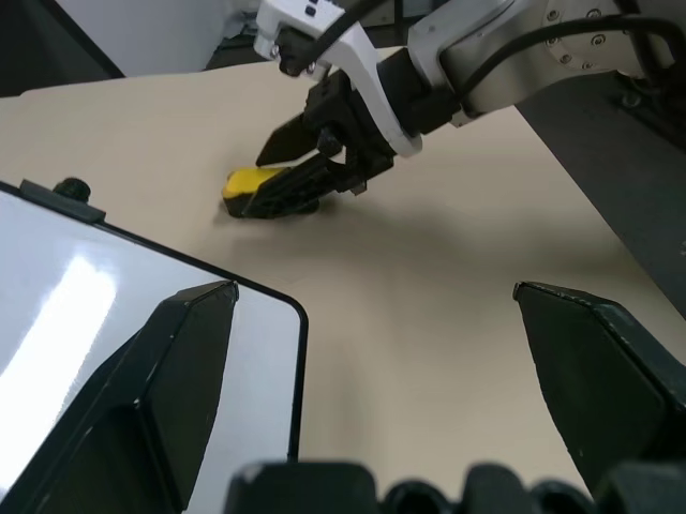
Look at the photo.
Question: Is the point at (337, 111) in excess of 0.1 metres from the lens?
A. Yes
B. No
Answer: A. Yes

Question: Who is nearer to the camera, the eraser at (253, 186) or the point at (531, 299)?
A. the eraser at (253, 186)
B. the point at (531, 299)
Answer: B. the point at (531, 299)

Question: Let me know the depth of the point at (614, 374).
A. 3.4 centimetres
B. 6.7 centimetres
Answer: B. 6.7 centimetres

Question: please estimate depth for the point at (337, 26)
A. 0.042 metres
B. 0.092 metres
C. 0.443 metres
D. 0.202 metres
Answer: D. 0.202 metres

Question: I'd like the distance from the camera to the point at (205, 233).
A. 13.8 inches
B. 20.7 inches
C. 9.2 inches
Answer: A. 13.8 inches

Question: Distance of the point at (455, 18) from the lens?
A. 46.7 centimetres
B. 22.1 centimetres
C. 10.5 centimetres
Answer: B. 22.1 centimetres

